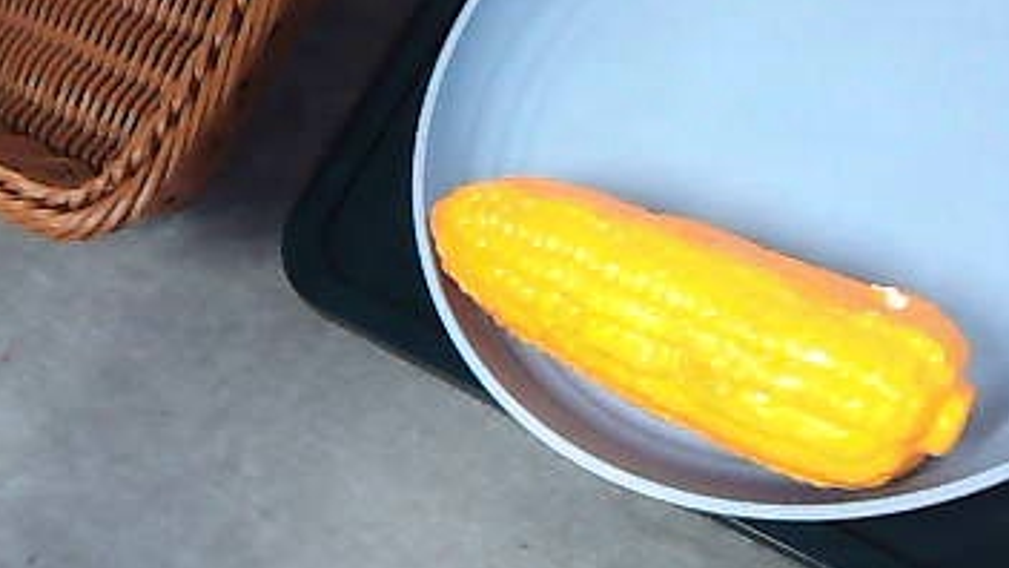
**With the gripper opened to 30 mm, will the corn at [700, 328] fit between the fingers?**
no

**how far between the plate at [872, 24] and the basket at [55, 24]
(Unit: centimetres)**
about 26.1 cm

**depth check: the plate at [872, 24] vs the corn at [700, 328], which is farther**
the plate

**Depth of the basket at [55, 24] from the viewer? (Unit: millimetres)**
about 447 mm

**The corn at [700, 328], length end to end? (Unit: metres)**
about 0.132 m

